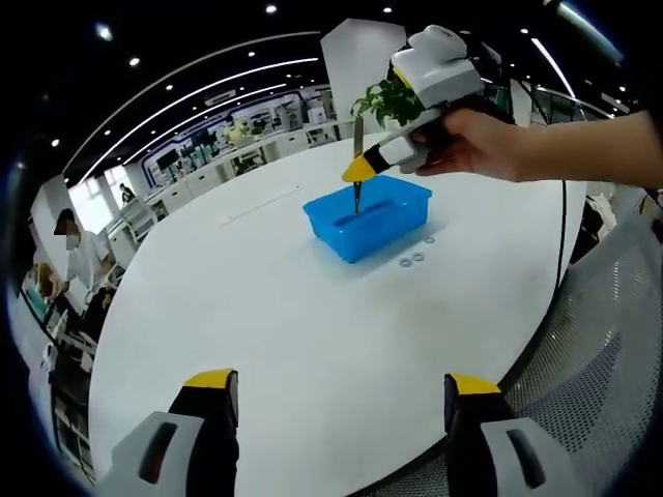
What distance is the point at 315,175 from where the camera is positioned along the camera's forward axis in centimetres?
61.0

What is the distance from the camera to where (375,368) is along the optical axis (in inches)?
6.95

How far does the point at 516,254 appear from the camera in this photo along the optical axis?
9.33 inches

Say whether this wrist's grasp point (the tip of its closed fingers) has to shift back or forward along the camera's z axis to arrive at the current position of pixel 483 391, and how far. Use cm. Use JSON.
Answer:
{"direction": "back", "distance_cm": 4.2}

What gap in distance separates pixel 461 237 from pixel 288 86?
218.36 inches

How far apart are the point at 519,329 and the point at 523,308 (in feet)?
0.103

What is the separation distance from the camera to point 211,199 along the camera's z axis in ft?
2.353

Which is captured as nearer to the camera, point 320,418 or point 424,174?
point 320,418

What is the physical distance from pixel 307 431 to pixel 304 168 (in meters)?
0.749

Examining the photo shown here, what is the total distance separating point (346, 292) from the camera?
251mm

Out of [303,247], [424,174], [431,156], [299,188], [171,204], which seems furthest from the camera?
[171,204]

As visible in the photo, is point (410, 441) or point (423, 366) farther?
point (423, 366)

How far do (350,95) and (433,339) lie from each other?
312.0 cm

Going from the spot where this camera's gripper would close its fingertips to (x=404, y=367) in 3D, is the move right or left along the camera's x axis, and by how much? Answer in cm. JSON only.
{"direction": "right", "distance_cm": 5.0}

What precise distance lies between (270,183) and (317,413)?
662 mm

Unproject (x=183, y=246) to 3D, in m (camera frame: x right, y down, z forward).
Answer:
(-0.411, -0.049, 0.454)

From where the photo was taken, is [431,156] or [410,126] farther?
[431,156]

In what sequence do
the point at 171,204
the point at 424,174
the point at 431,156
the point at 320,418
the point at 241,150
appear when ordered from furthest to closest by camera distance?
1. the point at 241,150
2. the point at 171,204
3. the point at 424,174
4. the point at 431,156
5. the point at 320,418

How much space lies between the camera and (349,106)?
2.396 meters

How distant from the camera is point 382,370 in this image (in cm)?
17.4

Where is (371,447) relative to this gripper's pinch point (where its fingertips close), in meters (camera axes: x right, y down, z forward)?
(0.018, 0.081, 0.008)

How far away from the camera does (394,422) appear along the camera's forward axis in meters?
0.136

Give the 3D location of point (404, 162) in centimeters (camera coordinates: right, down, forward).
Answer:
(5.7, -9.6, 18.0)

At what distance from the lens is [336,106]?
2.573 meters

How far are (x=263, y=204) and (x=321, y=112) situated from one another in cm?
288.2

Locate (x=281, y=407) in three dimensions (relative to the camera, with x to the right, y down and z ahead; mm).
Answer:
(-55, 127, 160)

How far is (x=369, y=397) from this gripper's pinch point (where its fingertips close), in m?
0.069
